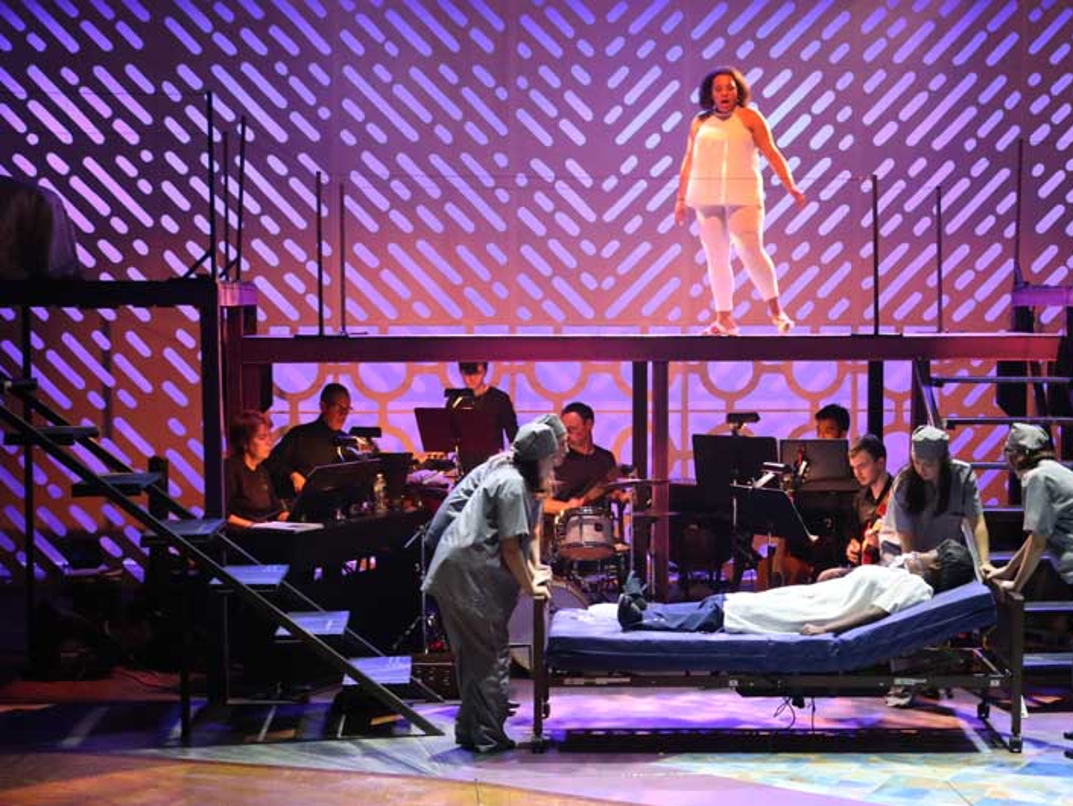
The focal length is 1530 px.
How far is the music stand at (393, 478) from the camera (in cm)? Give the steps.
Edges: (395, 452), (395, 502)
Real size ≈ 28.7 cm
Apparent size = 502 - 452 = 50 px
Depth = focal length × real size / apparent size = 1530 × 28.7 / 50 = 878.2 cm
